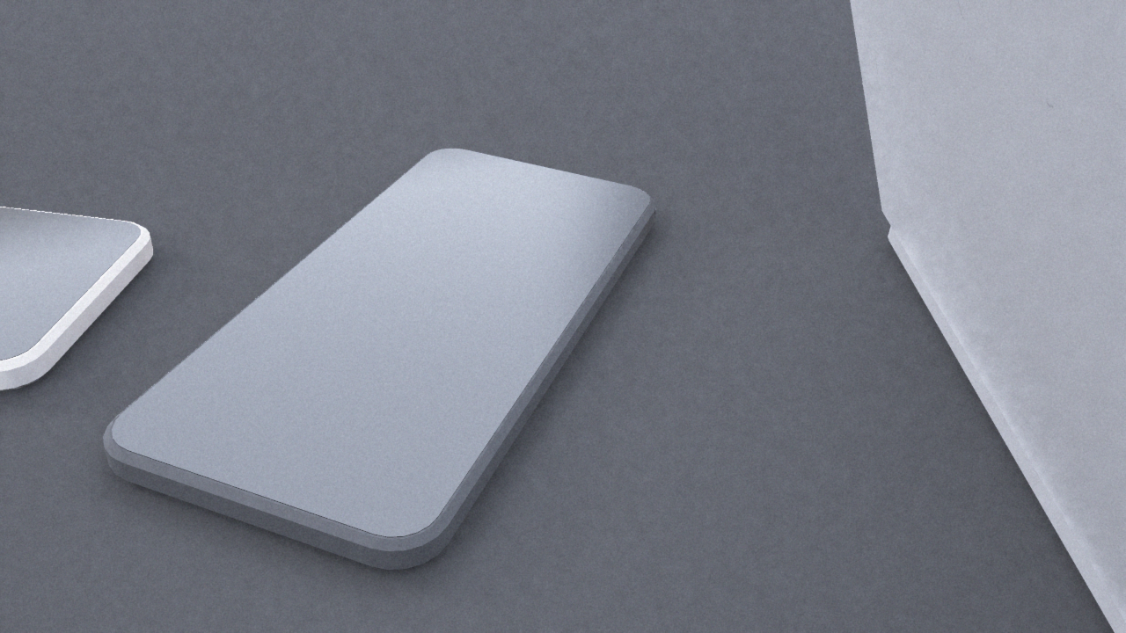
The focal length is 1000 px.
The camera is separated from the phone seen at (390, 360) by 0.229 m.
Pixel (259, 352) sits 0.229 m from the camera.
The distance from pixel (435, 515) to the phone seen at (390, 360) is 0.050 m.
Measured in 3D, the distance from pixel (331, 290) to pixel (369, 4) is 0.253 m.
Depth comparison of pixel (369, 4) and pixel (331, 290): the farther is pixel (369, 4).
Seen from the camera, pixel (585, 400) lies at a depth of 0.234 m.
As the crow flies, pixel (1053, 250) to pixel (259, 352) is 0.164 m.
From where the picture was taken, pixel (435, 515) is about 0.190 m away.
